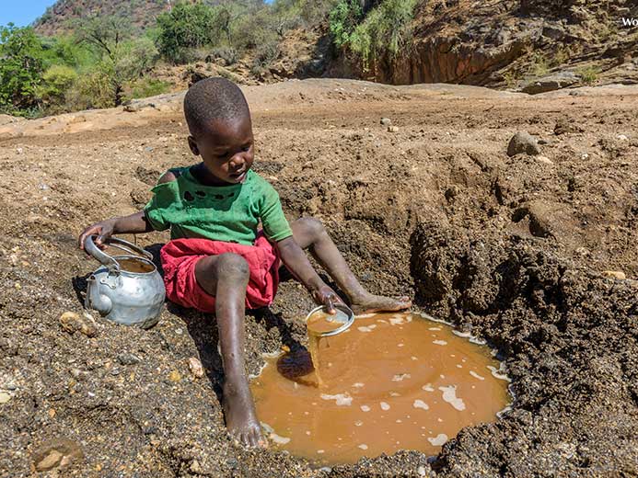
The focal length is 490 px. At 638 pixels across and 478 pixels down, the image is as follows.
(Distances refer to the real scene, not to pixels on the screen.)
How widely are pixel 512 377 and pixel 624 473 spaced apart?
89 centimetres

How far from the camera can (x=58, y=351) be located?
175cm

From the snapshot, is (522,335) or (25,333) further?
(522,335)

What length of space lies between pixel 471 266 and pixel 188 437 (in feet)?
5.68

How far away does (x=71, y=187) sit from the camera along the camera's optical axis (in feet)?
10.4

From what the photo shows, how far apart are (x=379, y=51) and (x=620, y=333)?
1391 centimetres

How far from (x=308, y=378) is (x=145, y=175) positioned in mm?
2251

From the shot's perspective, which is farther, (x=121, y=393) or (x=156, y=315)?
(x=156, y=315)

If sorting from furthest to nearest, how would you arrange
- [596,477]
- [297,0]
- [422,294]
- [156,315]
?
[297,0] → [422,294] → [156,315] → [596,477]

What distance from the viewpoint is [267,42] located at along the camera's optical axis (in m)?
19.3

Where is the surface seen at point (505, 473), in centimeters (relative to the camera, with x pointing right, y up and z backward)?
(54, -68, -139)

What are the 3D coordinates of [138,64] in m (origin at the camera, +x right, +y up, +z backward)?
(-8.04, 7.79, -22.05)

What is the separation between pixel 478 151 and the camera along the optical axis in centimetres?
339

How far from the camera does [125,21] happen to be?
48529 mm

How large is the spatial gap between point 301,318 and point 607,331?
4.78ft

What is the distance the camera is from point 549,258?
95.7 inches

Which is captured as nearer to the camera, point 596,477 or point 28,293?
point 596,477

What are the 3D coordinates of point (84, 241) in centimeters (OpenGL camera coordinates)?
(-97, -1, -205)

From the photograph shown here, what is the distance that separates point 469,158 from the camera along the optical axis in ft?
10.9

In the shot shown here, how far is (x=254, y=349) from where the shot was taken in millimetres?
2347

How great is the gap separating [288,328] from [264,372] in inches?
13.5

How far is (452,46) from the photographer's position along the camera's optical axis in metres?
12.1

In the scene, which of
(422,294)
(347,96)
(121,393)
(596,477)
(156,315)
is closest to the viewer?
(596,477)
